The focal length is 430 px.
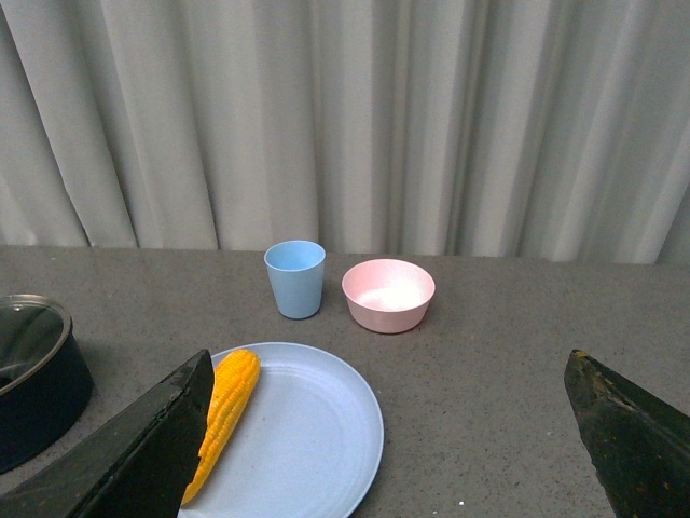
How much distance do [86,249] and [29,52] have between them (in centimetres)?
31.6

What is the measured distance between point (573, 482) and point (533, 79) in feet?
1.62

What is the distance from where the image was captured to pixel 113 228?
72.8cm

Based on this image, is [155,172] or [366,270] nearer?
[366,270]

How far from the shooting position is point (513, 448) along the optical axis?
39.6 centimetres

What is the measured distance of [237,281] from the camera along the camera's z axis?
2.147 feet

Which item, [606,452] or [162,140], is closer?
[606,452]

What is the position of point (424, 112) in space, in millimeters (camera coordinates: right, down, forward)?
(115, -222, 627)

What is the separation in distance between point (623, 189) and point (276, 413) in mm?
617

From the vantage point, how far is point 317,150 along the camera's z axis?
0.66 metres

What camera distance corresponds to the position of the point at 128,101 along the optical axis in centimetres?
59.9

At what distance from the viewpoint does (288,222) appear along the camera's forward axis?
699mm

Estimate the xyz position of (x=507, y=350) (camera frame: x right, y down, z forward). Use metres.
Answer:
(0.193, 0.103, 0.512)

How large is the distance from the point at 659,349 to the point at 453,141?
1.237 ft

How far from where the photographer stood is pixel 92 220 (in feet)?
2.35

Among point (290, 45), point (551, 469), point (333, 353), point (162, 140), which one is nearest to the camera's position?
point (551, 469)

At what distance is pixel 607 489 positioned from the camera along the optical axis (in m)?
0.09

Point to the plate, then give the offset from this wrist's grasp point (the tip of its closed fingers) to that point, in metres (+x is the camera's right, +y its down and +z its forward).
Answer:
[303,433], offset (-0.048, 0.139, 0.309)

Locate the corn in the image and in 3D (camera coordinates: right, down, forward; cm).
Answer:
(223, 414), at (-11.0, 13.5, 38.5)
